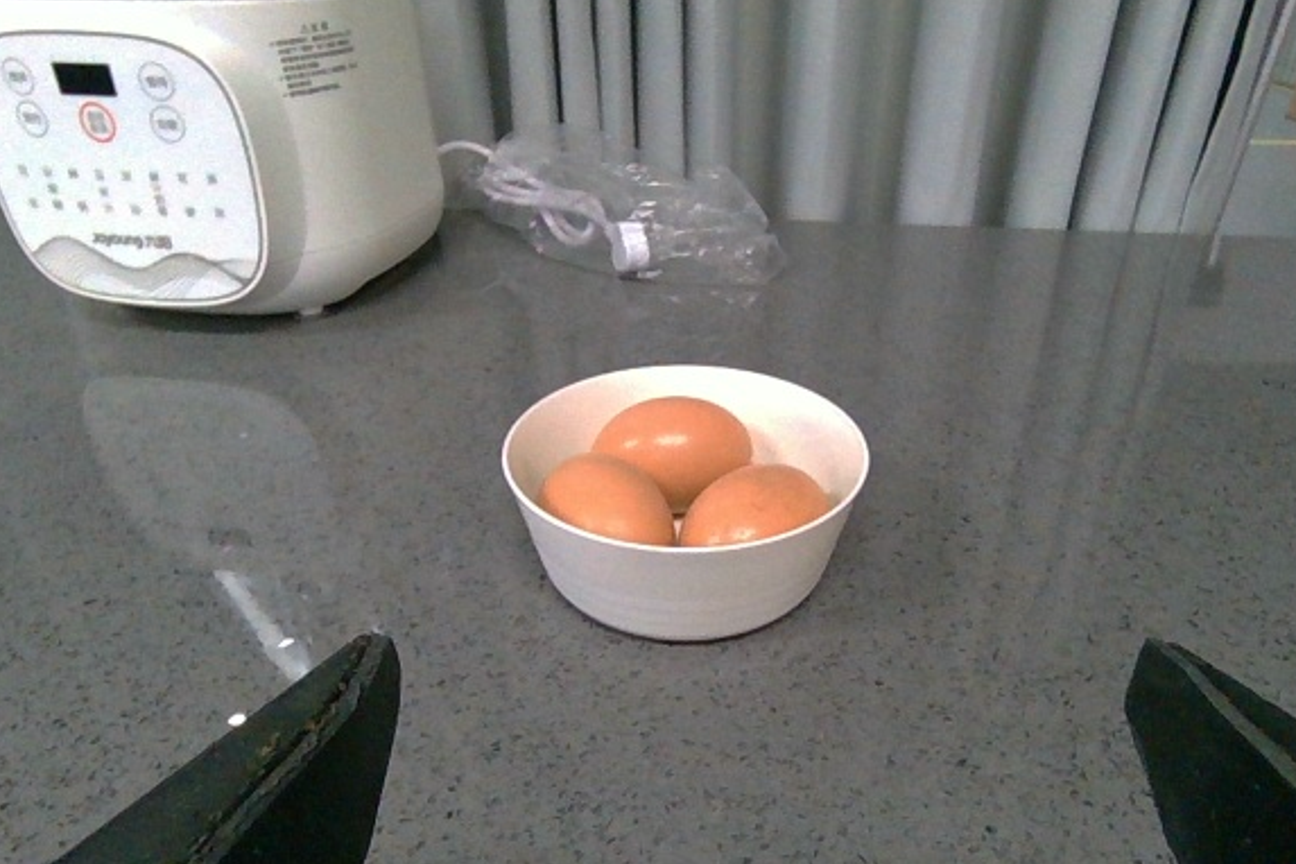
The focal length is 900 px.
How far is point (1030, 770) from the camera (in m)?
0.24
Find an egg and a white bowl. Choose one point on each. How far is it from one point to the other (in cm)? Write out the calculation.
Egg: at (752, 503), depth ~ 27.0 cm
White bowl: at (666, 593), depth ~ 26.0 cm
Difference in the image plane ~ 3.6 cm
Depth difference = 27.0 - 26.0 = 1.0 cm
Distance = sqrt(difference in the image plane**2 + depth difference**2) = sqrt(3.6**2 + 1.0**2) = 3.7 cm
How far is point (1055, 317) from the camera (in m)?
0.53
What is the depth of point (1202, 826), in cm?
8.8
